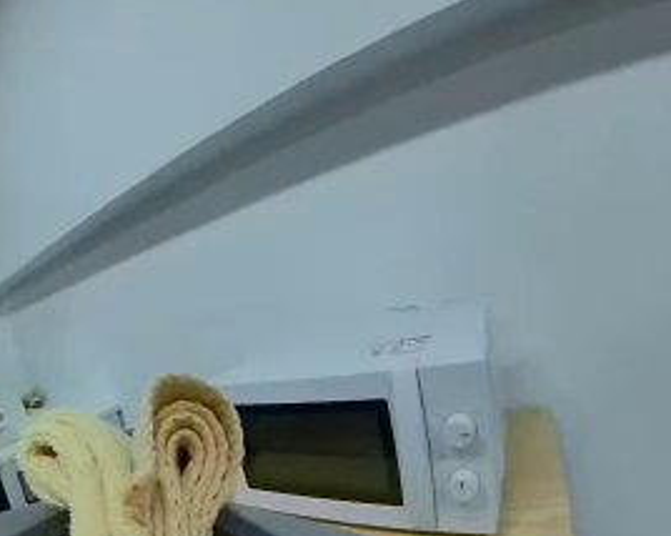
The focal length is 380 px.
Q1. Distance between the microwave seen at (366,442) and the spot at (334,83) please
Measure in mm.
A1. About 719 mm.

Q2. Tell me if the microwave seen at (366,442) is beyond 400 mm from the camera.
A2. Yes.

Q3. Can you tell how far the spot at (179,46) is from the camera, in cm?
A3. 86.5 cm, roughly.

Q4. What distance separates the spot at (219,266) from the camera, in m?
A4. It's about 1.099 m away.

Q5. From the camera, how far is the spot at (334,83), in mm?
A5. It's 850 mm away.

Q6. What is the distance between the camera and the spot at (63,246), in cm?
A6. The spot at (63,246) sits about 127.3 cm away.

